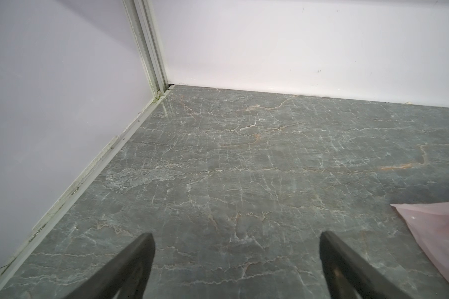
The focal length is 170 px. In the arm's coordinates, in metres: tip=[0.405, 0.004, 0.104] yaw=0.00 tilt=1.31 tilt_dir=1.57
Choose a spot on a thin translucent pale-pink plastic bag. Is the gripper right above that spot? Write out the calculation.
Thin translucent pale-pink plastic bag: pixel (422, 216)
Going straight down, the gripper lands at: (231, 282)
Error right in the image ≈ 0.201 m
Error up in the image ≈ 0.049 m
Image right, in the arm's axes = (cos(yaw), sin(yaw)) = (cos(0.00), sin(0.00)) = (1.000, 0.000)
Image up, in the arm's axes = (-sin(yaw), cos(yaw)) = (0.000, 1.000)
Move = error right × image right + error up × image up = 0.201 × (1.000, 0.000) + 0.049 × (0.000, 1.000) = (0.201, 0.049) m
Target = tip + move = (0.405, 0.004) + (0.201, 0.049) = (0.606, 0.053) m
Distance to move = √(0.201² + 0.049²) = 0.207 m
Lined up (within 0.02 m)? 0.207 ≥ 0.02, so no
